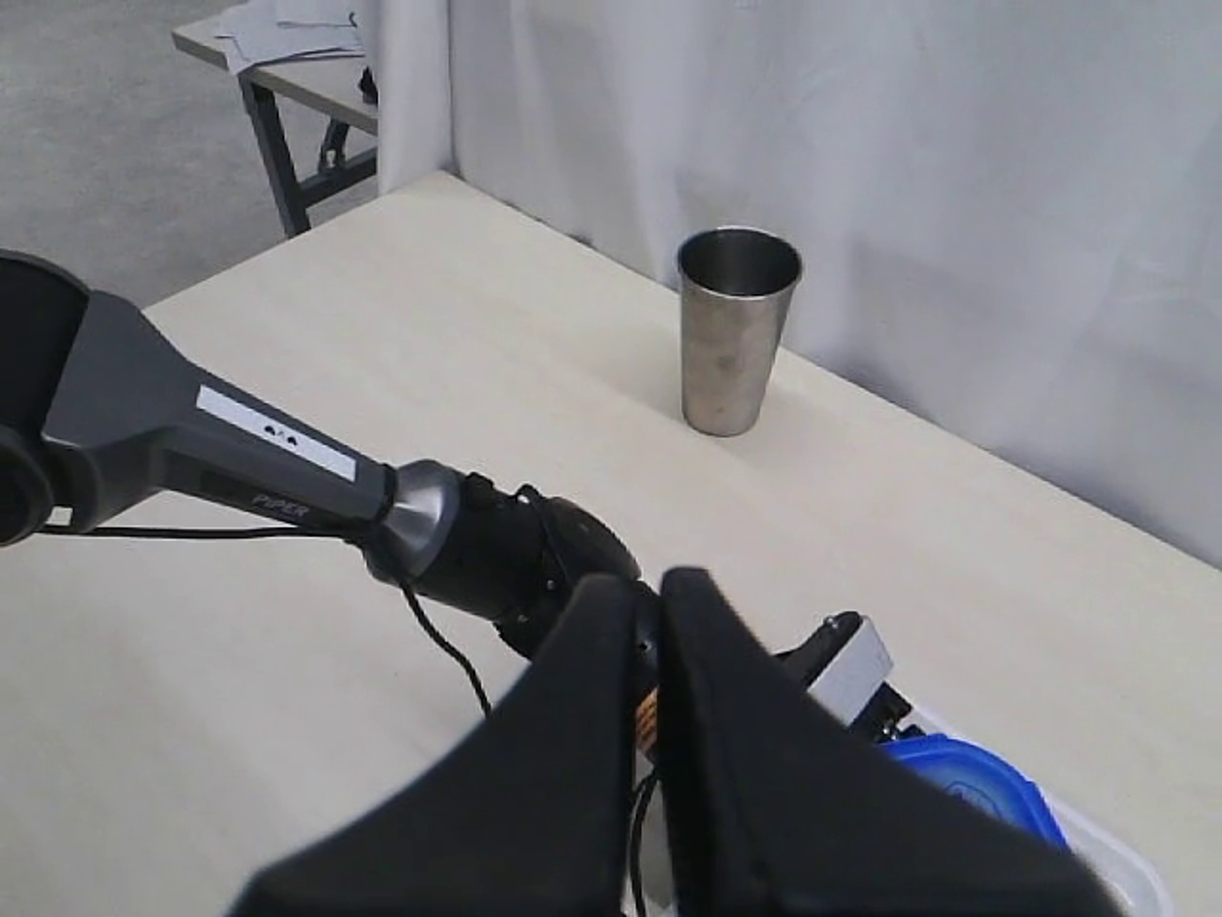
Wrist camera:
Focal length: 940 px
If a lamp at the camera lit two equally pale objects, which would get more light, the steel cup at 736,331 or the blue lid at 965,780? the blue lid
If the gripper were lined up over the blue lid at 965,780 but meant to reach the steel cup at 736,331, which way should it shift in the image, right or left? left
If someone denied that the steel cup at 736,331 is nearer the camera than the blue lid at 965,780, would they be right or wrong? right
To swap the steel cup at 736,331 and the blue lid at 965,780, which way should someone at the camera slide the steel cup at 736,331, left or right? right
